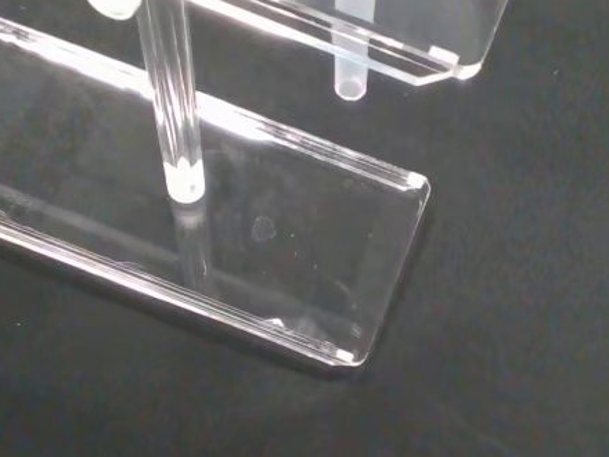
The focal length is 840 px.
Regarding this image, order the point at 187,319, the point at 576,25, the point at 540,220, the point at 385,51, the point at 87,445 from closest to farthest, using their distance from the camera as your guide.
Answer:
1. the point at 385,51
2. the point at 87,445
3. the point at 187,319
4. the point at 540,220
5. the point at 576,25

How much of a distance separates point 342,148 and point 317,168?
0.02m

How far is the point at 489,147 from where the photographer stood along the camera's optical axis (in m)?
0.40

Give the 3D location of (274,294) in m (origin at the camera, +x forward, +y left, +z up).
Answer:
(0.354, 0.012, -0.028)

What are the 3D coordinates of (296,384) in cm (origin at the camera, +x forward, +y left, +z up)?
(33.8, 0.3, -6.3)

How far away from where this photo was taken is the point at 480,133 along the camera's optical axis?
0.40 metres

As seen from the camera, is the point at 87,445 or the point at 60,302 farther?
the point at 60,302

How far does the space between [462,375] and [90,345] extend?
0.15 m

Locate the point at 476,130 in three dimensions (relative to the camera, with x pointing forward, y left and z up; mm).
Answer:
(400, -82, 46)

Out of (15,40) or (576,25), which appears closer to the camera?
(15,40)

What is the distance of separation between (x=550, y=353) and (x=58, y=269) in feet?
0.68

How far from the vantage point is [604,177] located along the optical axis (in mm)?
392

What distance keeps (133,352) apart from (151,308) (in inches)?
0.78

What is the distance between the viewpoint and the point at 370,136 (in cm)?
39.4

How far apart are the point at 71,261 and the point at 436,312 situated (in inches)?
6.06

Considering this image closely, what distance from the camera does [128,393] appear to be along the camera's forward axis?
1.089ft

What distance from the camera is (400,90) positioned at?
1.337 ft

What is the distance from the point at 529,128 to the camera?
1.320 ft

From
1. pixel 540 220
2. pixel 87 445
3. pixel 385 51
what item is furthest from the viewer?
pixel 540 220

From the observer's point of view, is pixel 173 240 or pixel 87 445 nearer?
pixel 87 445

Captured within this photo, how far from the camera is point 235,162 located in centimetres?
38.1

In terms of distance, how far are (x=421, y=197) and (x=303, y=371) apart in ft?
0.32

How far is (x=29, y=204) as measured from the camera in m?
0.37
